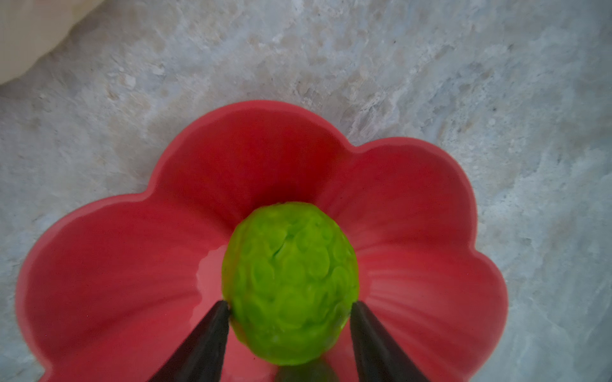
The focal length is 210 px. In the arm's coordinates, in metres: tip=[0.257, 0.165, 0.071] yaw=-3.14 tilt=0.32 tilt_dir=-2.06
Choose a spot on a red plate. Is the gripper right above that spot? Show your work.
Red plate: pixel (99, 265)
Where the gripper would land: (294, 313)
Error right in the picture ≈ -0.089 m
Error up in the picture ≈ 0.016 m
Picture right, in the arm's axes = (cos(yaw), sin(yaw)) = (cos(-3.14), sin(-3.14)) = (-1.000, -0.002)
Picture up, in the arm's axes = (-sin(yaw), cos(yaw)) = (0.002, -1.000)
Move = error right * picture right + error up * picture up = -0.089 * (-1.000, -0.002) + 0.016 * (0.002, -1.000) = (0.089, -0.016) m
New position = tip + move = (0.257, 0.165) + (0.089, -0.016) = (0.346, 0.149) m
Distance to move = sqrt(0.089^2 + (-0.016)^2) = 0.090 m
Lined up (within 0.02 m)? 0.090 >= 0.02, so no
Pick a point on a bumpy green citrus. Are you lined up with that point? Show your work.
Bumpy green citrus: pixel (290, 281)
Where the gripper would land: (294, 313)
Error right in the picture ≈ -0.002 m
Error up in the picture ≈ 0.016 m
Picture right, in the arm's axes = (cos(yaw), sin(yaw)) = (cos(-3.14), sin(-3.14)) = (-1.000, -0.002)
Picture up, in the arm's axes = (-sin(yaw), cos(yaw)) = (0.002, -1.000)
Move = error right * picture right + error up * picture up = -0.002 * (-1.000, -0.002) + 0.016 * (0.002, -1.000) = (0.002, -0.016) m
New position = tip + move = (0.257, 0.165) + (0.002, -0.016) = (0.259, 0.149) m
Distance to move = sqrt(0.002^2 + (-0.016)^2) = 0.016 m
Lined up (within 0.02 m)? 0.016 < 0.02, so yes
